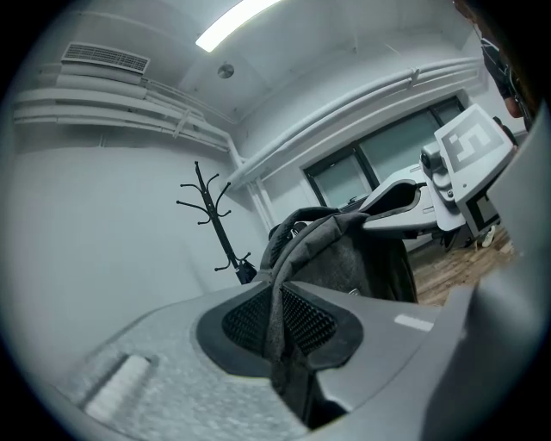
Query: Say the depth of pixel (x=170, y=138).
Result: 145.8 centimetres
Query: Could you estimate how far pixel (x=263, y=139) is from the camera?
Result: 192.7 centimetres
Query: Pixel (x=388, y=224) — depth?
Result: 11.9 centimetres
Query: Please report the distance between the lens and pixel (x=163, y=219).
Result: 110.6 centimetres
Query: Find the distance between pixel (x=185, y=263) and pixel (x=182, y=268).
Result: 6.1 centimetres
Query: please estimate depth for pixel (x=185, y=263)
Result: 114.5 centimetres
